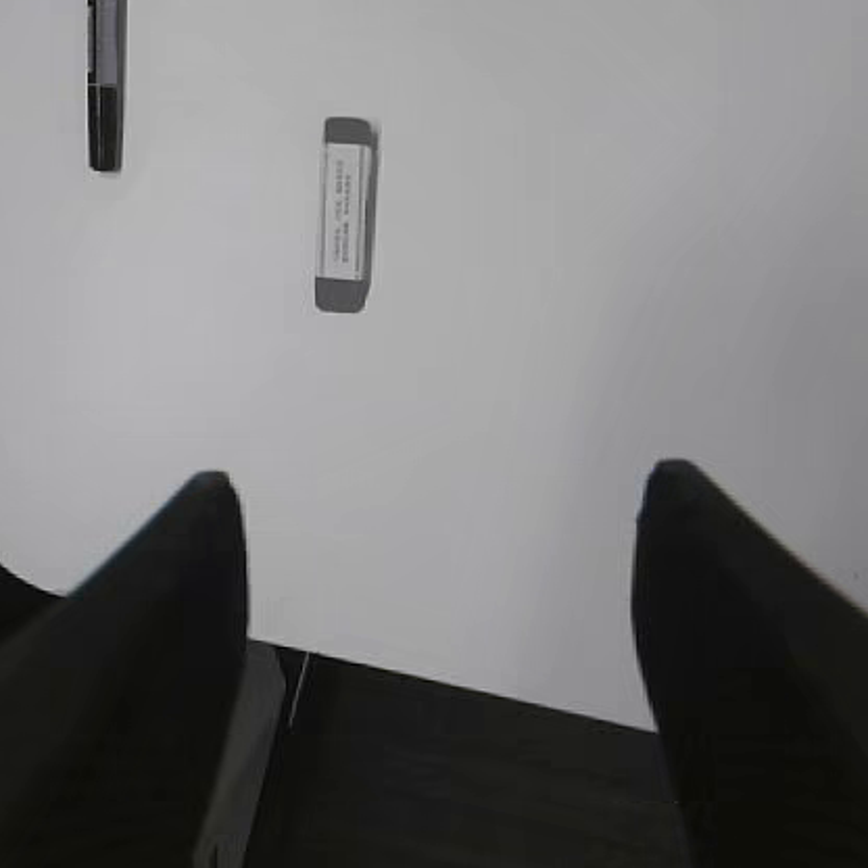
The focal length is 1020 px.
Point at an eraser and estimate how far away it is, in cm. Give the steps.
Position in the image: (343, 213)
Opposite edges: (341, 314), (352, 118)
Apparent span = √((352 - 341)² + (314 - 118)²) = 196 px
True span ≈ 6.6 cm
Depth = focal length × true span / apparent span = 1020 × 6.6 / 196 = 34.3 cm
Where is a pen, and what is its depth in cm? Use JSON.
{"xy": [107, 13], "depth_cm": 33.9}
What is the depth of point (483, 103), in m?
0.35
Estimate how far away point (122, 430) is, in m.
0.35
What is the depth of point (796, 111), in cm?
34.7
